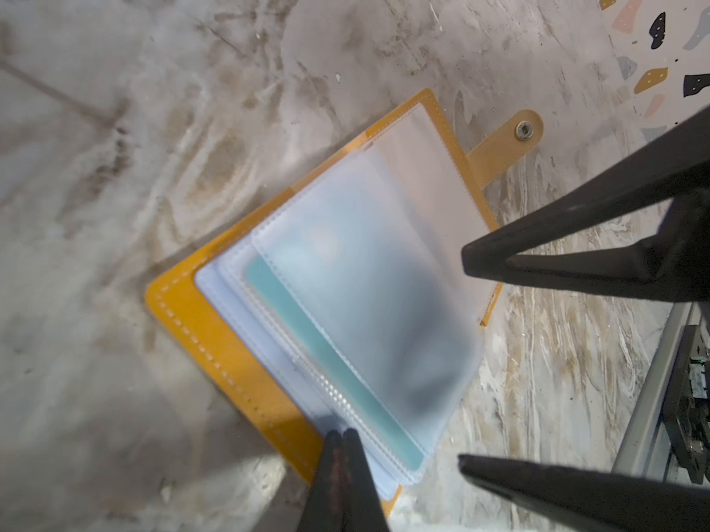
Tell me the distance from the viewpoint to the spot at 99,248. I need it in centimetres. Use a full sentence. The distance from the camera to the spot at 99,248 is 7.5 cm.
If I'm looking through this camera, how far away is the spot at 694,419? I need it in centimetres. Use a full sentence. The range from the camera to the spot at 694,419 is 30.6 cm.
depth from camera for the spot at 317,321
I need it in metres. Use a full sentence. Looking through the camera, the spot at 317,321 is about 0.093 m away.
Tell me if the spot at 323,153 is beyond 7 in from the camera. no
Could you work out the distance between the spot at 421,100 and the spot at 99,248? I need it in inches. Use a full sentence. A straight line from the spot at 421,100 to the spot at 99,248 would be 5.9 in long.
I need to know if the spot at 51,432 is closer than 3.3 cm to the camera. no
